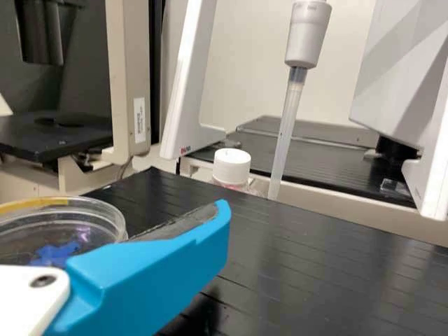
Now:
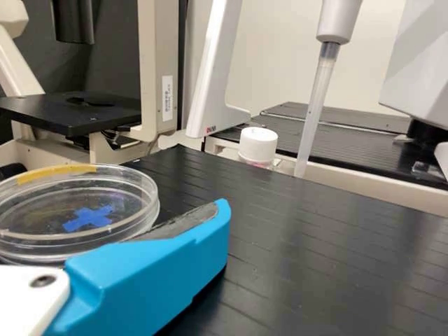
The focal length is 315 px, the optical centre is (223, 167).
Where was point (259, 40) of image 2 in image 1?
[233, 56]
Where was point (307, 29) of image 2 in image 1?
[279, 44]
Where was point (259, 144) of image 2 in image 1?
[233, 166]
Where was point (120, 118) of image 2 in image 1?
[90, 141]
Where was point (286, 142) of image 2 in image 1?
[260, 161]
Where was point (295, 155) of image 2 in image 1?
[269, 175]
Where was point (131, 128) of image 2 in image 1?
[103, 150]
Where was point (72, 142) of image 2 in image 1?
[41, 164]
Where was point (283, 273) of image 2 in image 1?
[256, 310]
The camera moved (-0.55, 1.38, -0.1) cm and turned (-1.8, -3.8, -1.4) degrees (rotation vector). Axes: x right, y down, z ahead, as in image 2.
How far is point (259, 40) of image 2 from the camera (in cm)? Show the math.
In image 1: (233, 56)
Lens distortion: small
Corrected for the turn = (233, 56) rotated by (1.8, 3.8, 1.4) degrees = (257, 45)
Disparity in y = 45 - 40 = 5 px, too small to triangulate
Estimated depth ≈ 113.6 cm
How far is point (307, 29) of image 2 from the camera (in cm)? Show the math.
In image 1: (279, 44)
Lens distortion: small
Corrected for the turn = (279, 44) rotated by (1.8, 3.8, 1.4) degrees = (305, 32)
Disparity in y = 32 - 29 = 3 px, too small to triangulate
Estimated depth ≈ 104.7 cm
